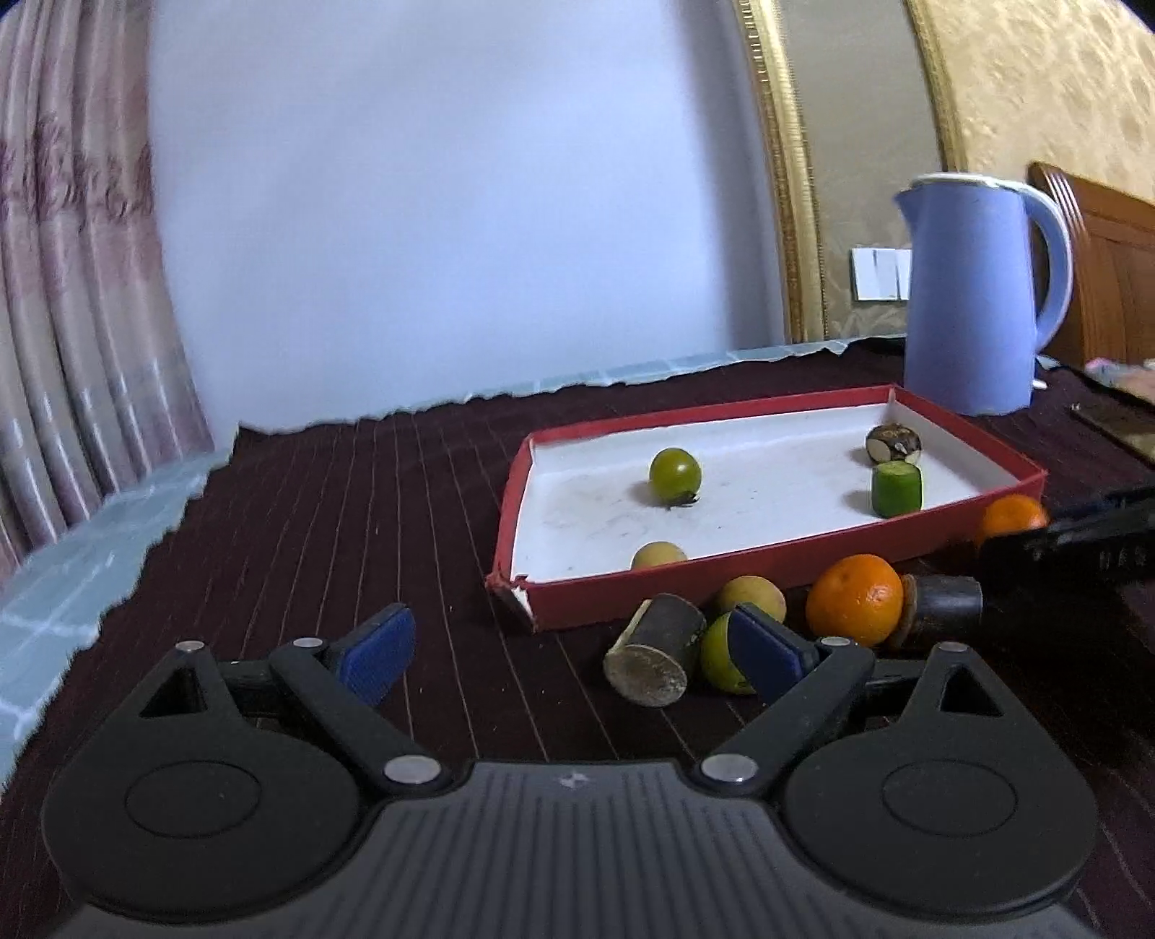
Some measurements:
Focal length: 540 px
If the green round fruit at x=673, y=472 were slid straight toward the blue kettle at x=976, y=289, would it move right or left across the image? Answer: right
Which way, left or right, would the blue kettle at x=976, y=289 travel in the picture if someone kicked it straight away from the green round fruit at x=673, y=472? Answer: right
